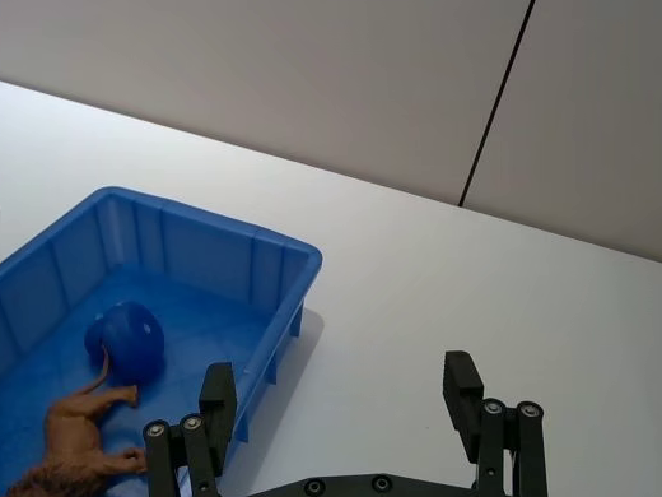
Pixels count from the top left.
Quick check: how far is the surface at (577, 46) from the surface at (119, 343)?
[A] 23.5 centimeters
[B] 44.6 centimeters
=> [B]
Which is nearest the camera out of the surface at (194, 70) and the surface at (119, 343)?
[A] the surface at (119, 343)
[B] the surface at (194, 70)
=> [A]
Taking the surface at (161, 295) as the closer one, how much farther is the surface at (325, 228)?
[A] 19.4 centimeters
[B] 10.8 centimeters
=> [B]
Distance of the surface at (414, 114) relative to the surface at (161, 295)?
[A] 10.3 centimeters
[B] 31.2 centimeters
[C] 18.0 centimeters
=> [B]
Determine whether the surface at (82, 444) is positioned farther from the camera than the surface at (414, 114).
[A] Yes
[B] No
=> [B]
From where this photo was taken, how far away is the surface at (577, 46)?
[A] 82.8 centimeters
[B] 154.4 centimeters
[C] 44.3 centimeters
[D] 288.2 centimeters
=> [C]
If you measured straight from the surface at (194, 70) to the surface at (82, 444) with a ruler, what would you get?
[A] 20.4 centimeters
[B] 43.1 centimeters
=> [B]
